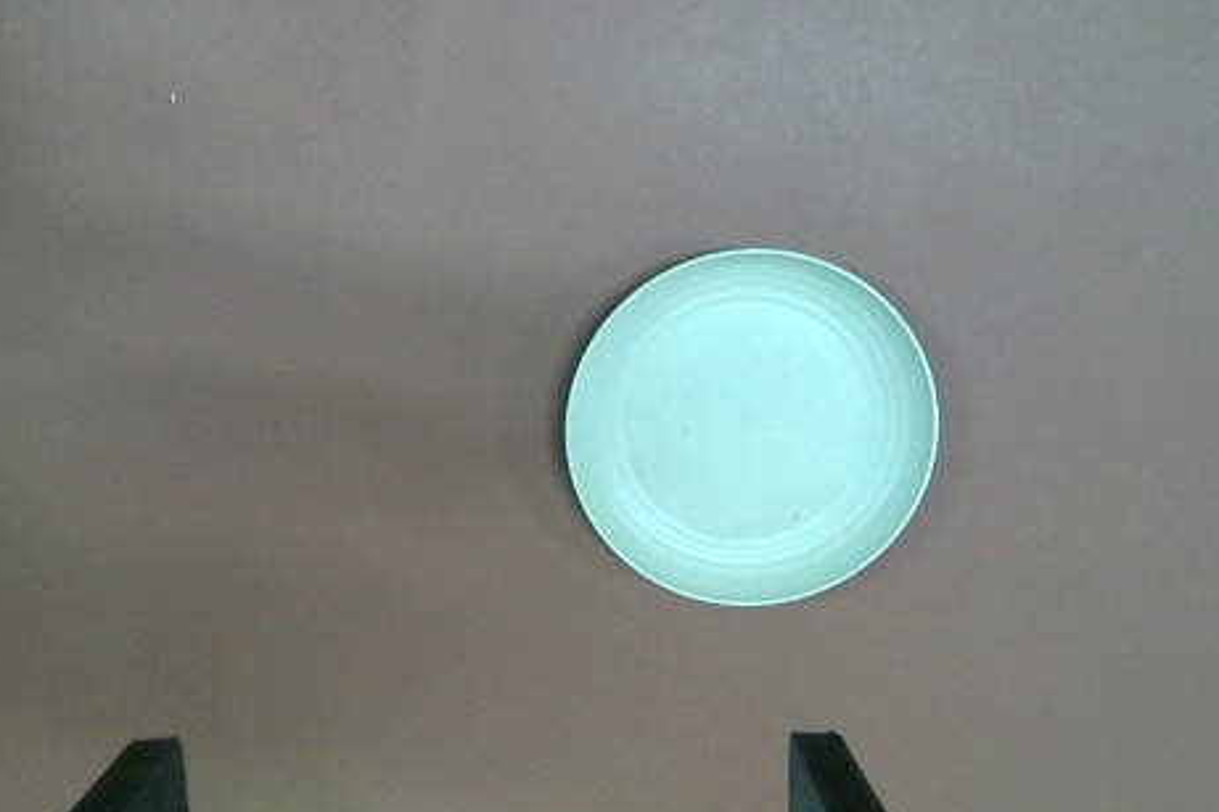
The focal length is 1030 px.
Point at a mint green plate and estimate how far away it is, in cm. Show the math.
Position in the image: (752, 403)
Opposite edges: (567, 427), (937, 427)
Apparent size = 937 - 567 = 370 px
Physical size: about 22.1 cm
Distance = focal length * physical size / apparent size = 1030 * 22.1 / 370 = 61.5 cm
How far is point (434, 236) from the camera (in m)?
0.63
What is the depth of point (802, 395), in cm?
62.5
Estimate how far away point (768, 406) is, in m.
0.63
